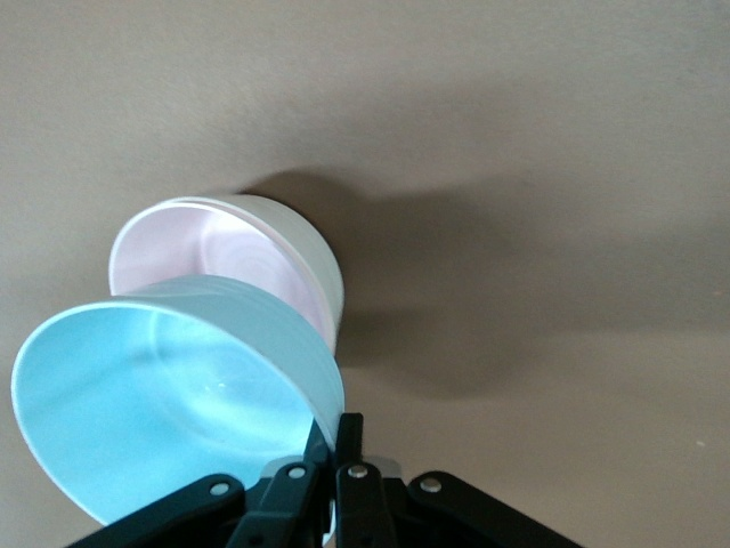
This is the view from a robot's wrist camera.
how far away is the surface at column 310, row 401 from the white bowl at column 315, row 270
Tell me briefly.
Looks like 7.8 cm.
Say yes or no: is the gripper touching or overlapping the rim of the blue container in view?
Yes, at its lower right.
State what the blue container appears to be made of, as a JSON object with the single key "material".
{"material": "plastic"}
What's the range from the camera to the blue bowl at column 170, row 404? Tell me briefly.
Looks like 19.1 cm.
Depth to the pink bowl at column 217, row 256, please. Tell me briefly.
24.7 cm or so.
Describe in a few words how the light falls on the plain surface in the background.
Uneven, with soft dark shadows on the right
